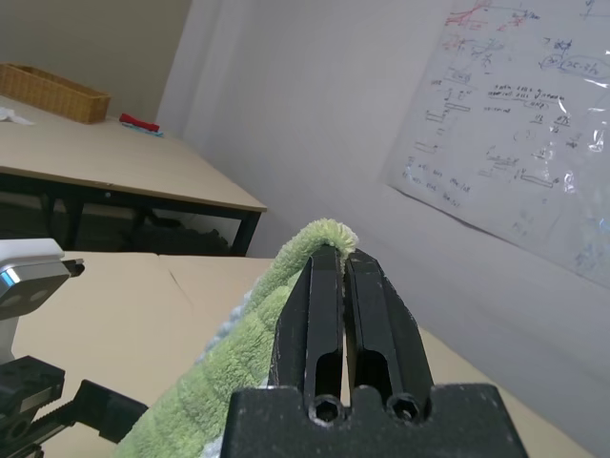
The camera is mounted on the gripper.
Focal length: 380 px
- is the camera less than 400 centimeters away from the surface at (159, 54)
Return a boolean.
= True
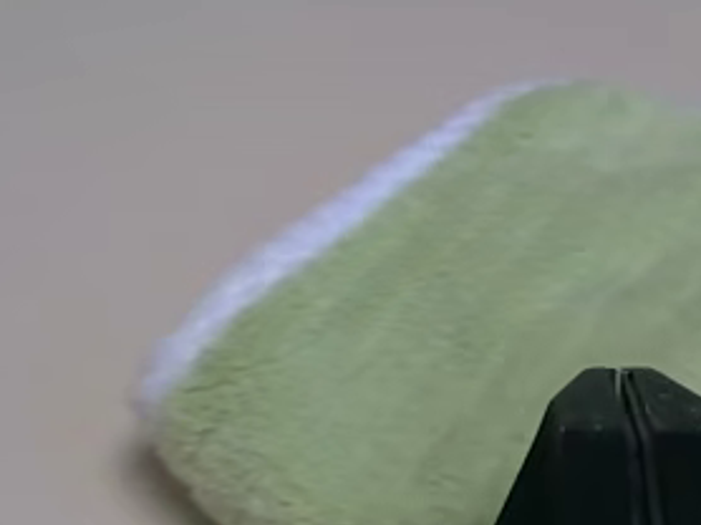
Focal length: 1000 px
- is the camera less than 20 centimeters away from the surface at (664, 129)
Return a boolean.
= False
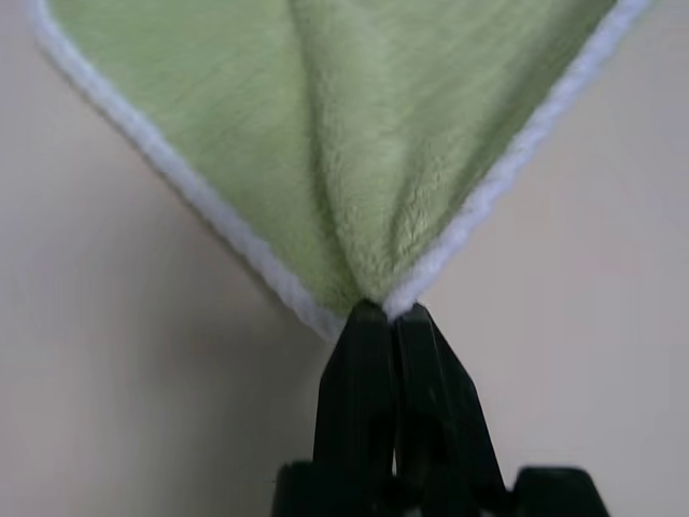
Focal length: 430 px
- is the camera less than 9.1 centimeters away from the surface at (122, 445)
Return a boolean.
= False
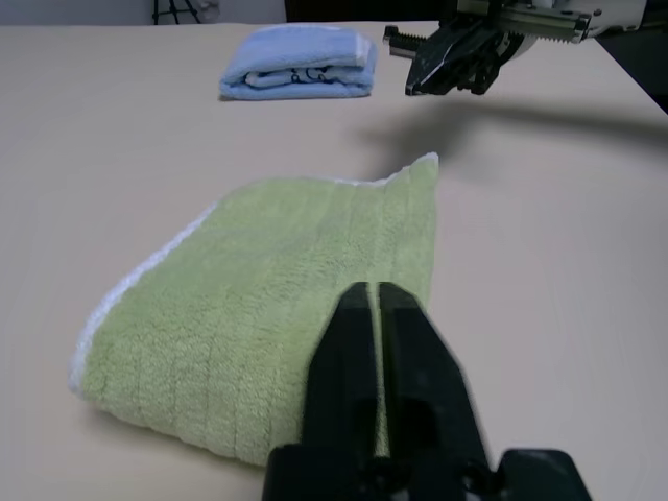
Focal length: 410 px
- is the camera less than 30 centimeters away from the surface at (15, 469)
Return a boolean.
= True
